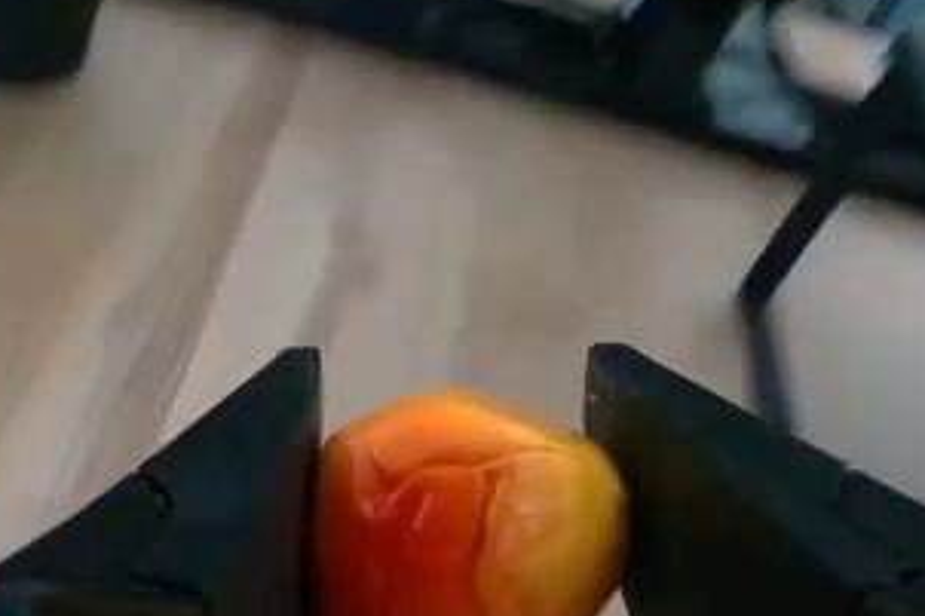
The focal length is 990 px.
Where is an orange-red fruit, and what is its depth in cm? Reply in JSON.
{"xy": [467, 531], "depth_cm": 8.2}
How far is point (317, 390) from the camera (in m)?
0.094
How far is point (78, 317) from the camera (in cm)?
35.1
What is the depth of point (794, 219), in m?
0.412
